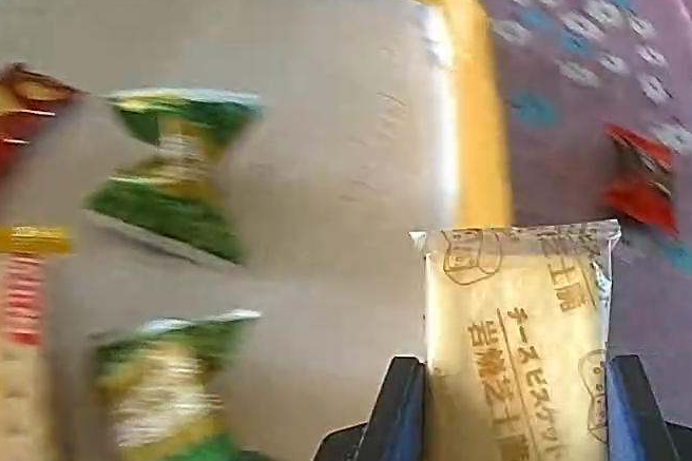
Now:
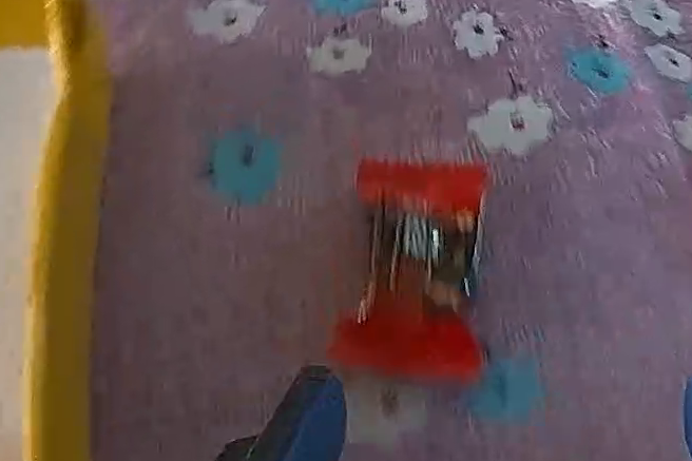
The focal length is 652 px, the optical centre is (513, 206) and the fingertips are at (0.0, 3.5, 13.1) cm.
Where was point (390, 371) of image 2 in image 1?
[634, 224]
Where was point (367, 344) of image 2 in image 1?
[627, 204]
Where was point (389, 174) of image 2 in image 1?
[626, 135]
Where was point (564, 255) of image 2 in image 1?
out of view
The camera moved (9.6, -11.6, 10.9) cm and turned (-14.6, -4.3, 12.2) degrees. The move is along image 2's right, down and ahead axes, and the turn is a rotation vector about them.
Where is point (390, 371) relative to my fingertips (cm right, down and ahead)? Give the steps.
In image 1: (634, 224)
Lens distortion: small
With the camera's turn undone = (634, 224) rotated by (14.6, 4.3, -12.2) degrees = (673, 22)
Shift in y = 22 - 371 = -349 px
Pixels from centre = 22 - 206 = -184 px
Depth = (focal length * move down - pixels from centre * move ahead) / shift = (652 * (-11.6) - (-184) * 10.9) / (-349) = (-7563.2 - (-2005.6)) / (-349) = -5557.6 / (-349) = 15.9 cm
Right of the camera ≈ -3.1 cm
Down from the camera ≈ 4.2 cm
Offset = (right, down, depth) - fingertips = (-3.1, 4.2, 15.9) - (0.0, 3.5, 13.1) = (-3.1, 0.7, 2.8) cm
Between the fingers? no
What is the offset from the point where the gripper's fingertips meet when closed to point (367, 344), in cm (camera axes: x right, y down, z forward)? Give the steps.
In image 1: (627, 204)
Lens distortion: small
With the camera's turn undone = (627, 204) rotated by (14.6, 4.3, -12.2) degrees = (662, 2)
Shift in y = 2 - 344 = -342 px
Pixels from centre = 2 - 206 = -204 px
Depth = (focal length * move down - pixels from centre * move ahead) / shift = (652 * (-11.6) - (-204) * 10.9) / (-342) = (-7563.2 - (-2223.6)) / (-342) = -5339.6 / (-342) = 15.6 cm
Right of the camera = (x - centre x) * depth / focal length = (367 - 513) * 15.6 / 652 = -3.5 cm
Down from the camera = (y - centre y) * depth / focal length = (344 - 206) * 15.6 / 652 = 3.3 cm
Offset = (right, down, depth) - fingertips = (-3.5, 3.3, 15.6) - (0.0, 3.5, 13.1) = (-3.5, -0.2, 2.5) cm
Between the fingers? no
